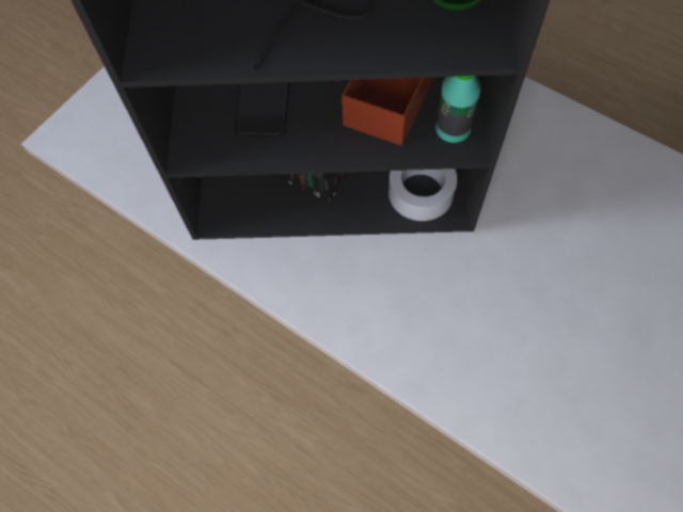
the depth at the spot at [137, 121]? (in inches) Just the number. Answer: 34.1
What's the spatial distance between the bottle at [457, 107] and the spot at [410, 203]? (in inches) Just the number. Answer: 9.6
What is the true 3D distance from the spot at [475, 328] to the spot at [439, 219]? (in inches) Just the number. Answer: 8.0
Is the separation between the bottle at [457, 107] and the camera under 80 inches? Answer yes or no. Answer: yes
Tell me the distance from the viewpoint to the spot at [409, 176]. (in inches) Just the number. Answer: 47.6
Please report the distance between the lens and the spot at [439, 219]. (in inches) Just the number. Answer: 46.1
How far is the spot at [410, 203] from where the picture was taken? (in inches) Just the number. Answer: 44.6
